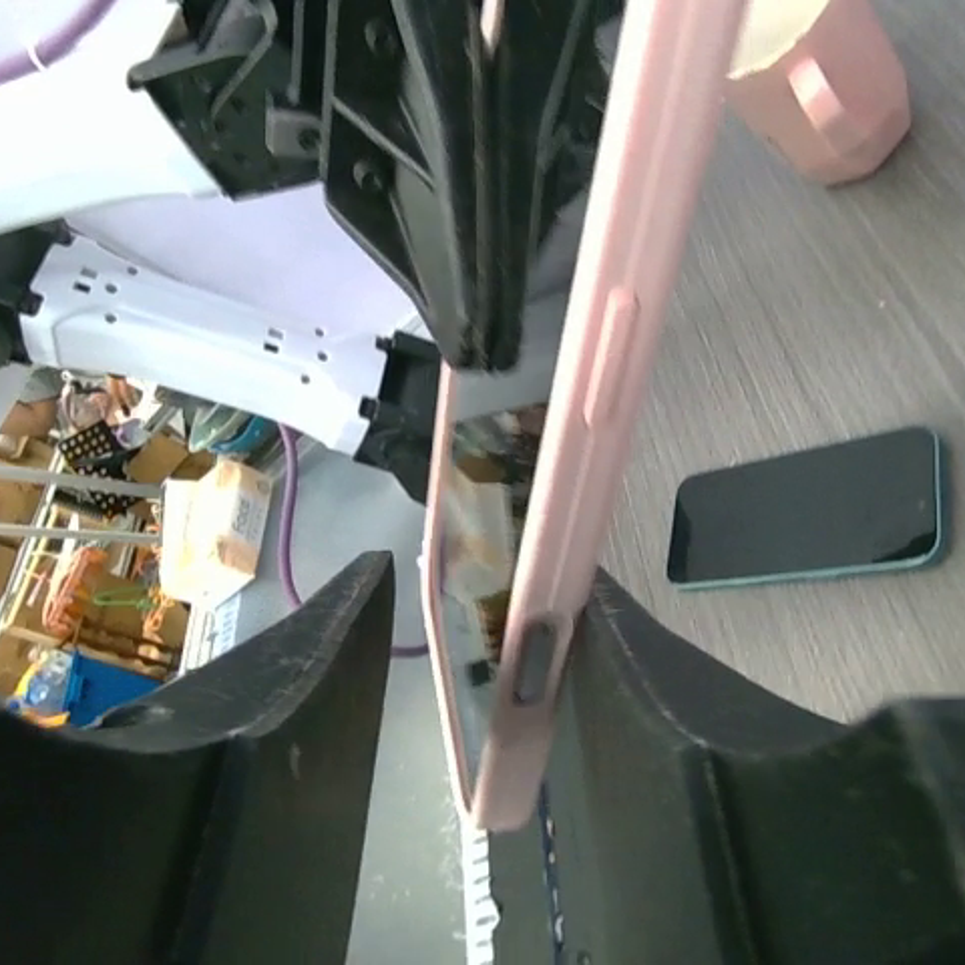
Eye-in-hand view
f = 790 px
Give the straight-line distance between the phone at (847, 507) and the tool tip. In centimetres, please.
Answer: Roughly 28.8 centimetres.
